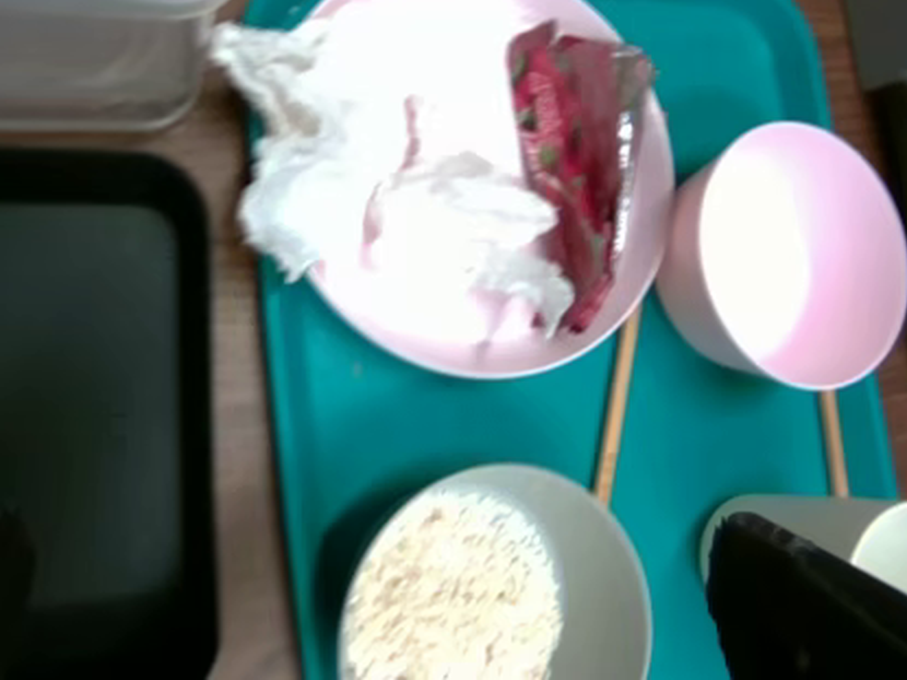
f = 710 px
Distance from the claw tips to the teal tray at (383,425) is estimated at 20.1 centimetres.
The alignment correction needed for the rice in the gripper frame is 3.3 centimetres right and 16.2 centimetres down.
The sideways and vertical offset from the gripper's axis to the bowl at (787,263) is 20.9 centimetres right and 7.3 centimetres down.
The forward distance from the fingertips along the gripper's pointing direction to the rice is 12.9 centimetres.
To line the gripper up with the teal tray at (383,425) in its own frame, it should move 0.4 centimetres right and 10.8 centimetres down.
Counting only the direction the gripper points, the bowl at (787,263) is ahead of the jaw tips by 25.5 centimetres.
